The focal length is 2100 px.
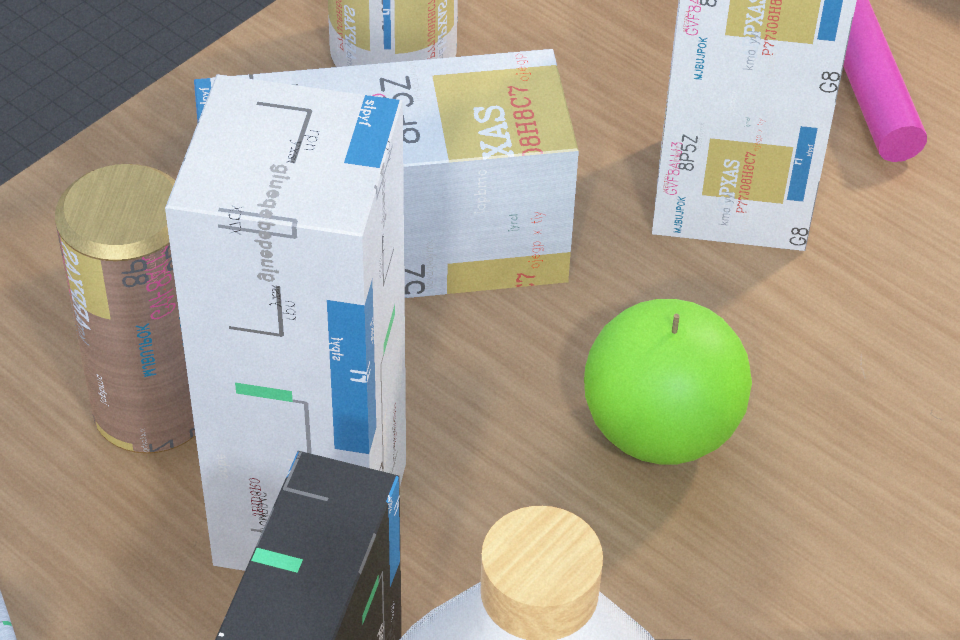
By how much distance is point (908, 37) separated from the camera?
1114 mm

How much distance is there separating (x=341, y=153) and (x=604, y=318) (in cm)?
27.2

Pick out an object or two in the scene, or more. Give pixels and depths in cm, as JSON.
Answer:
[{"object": "can", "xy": [126, 305], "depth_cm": 84.4}]

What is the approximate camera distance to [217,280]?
0.744 m

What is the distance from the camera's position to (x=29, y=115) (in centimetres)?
229.4

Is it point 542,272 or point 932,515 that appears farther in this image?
point 542,272

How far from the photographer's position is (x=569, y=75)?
1089mm

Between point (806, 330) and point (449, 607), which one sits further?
point (806, 330)

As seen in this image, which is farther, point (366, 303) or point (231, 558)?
point (231, 558)

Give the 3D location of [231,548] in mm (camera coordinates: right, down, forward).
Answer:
(-103, 95, 873)

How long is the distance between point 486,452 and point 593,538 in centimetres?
40.7

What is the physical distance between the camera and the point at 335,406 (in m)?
0.787

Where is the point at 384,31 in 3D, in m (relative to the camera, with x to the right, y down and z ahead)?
(-0.047, -0.143, 1.042)

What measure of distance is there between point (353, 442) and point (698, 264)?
10.39 inches

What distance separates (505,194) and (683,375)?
0.412 feet

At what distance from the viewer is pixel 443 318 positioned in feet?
3.211

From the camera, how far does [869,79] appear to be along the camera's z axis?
3.471 ft

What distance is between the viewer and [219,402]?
79.8 cm
